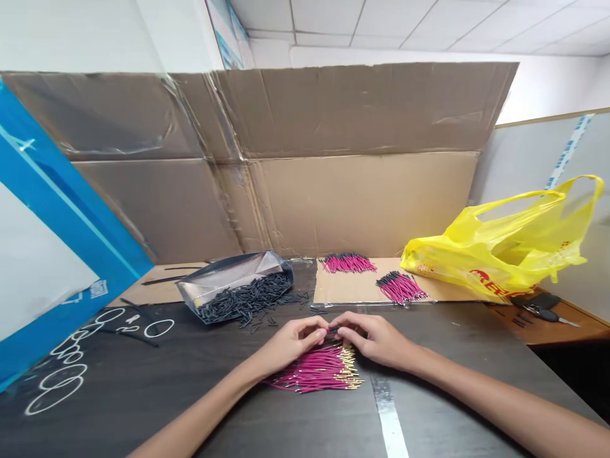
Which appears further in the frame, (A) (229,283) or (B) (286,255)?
(B) (286,255)

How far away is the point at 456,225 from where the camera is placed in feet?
1.280

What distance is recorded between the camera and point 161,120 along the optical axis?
479 mm

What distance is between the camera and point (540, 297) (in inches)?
14.19

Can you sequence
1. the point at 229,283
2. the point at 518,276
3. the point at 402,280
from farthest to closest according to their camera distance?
1. the point at 229,283
2. the point at 402,280
3. the point at 518,276

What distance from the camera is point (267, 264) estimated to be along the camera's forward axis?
0.564 metres

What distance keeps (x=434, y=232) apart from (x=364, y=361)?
1.488 ft

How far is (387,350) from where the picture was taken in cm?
27.8

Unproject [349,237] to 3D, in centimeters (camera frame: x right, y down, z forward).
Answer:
(13.4, 3.2, 59.6)

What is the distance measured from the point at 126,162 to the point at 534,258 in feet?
3.001

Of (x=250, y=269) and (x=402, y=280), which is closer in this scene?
(x=402, y=280)

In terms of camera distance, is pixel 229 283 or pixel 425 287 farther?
pixel 229 283

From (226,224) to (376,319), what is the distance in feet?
1.665

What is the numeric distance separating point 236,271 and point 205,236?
0.667 ft

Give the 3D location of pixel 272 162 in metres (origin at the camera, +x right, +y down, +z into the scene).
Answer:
(-0.080, -0.226, 0.539)

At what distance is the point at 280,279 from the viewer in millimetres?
537

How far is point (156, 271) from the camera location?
69.8cm

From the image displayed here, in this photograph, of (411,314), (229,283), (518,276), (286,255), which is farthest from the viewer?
(286,255)

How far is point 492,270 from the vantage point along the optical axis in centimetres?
30.5

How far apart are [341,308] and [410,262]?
249mm

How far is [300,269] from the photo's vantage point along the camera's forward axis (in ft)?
2.041

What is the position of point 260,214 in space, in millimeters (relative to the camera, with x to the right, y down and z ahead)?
(-124, -55, 619)

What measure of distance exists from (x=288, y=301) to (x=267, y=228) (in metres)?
0.284
